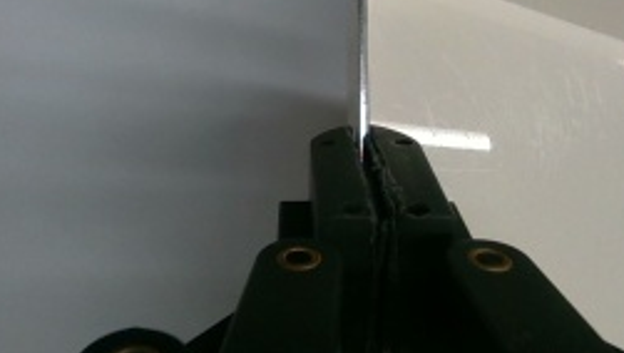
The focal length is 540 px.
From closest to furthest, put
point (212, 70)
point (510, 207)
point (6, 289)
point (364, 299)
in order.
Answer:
point (364, 299) < point (6, 289) < point (510, 207) < point (212, 70)

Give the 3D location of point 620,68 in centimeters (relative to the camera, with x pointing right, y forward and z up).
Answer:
(10.3, 17.8, 3.6)

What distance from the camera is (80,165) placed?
137 mm

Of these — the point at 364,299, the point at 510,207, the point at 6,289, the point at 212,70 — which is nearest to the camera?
the point at 364,299

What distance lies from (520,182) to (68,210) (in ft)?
0.387

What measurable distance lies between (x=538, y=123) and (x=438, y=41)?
40mm

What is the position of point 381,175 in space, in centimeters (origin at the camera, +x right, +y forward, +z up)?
(1.1, 8.9, 0.0)

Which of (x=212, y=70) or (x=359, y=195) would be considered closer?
(x=359, y=195)

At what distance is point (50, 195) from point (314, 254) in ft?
0.294

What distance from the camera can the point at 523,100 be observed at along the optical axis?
16.1 centimetres

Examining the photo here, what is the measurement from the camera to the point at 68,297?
12.6 cm

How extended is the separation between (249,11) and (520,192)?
4.06 inches

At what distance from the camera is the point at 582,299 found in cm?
14.1

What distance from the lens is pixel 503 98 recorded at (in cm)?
15.8

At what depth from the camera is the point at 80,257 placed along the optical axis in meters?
0.130

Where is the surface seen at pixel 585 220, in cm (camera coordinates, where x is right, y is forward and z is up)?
(7.8, 15.4, -1.2)

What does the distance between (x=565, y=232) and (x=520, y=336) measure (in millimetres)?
103

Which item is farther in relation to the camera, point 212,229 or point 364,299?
point 212,229

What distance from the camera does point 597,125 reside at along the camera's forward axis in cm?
16.8

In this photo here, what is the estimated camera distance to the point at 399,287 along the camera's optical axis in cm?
7.7

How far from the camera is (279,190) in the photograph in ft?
0.530

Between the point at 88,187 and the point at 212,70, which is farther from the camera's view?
the point at 212,70

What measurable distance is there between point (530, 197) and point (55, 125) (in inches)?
5.01
